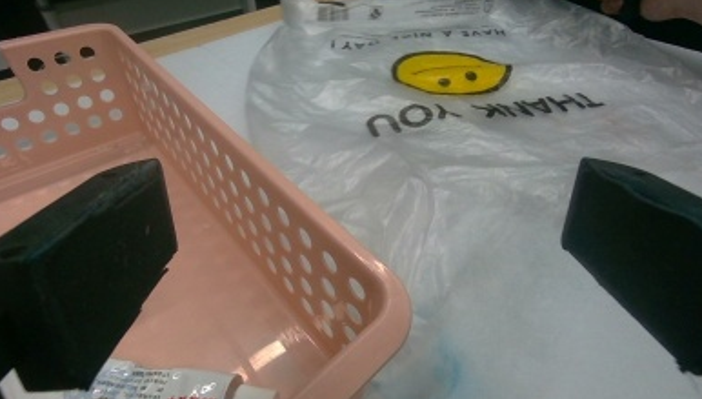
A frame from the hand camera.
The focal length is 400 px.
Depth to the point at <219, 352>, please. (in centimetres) Approximately 19 centimetres.
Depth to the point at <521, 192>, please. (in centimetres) Approximately 27 centimetres.
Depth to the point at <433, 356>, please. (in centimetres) Approximately 19 centimetres.
